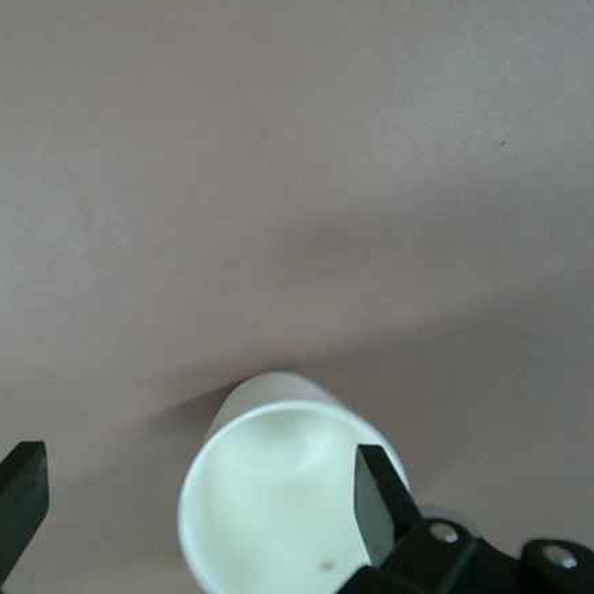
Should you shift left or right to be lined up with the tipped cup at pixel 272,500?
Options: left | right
right

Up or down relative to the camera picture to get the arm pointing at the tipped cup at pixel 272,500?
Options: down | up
down

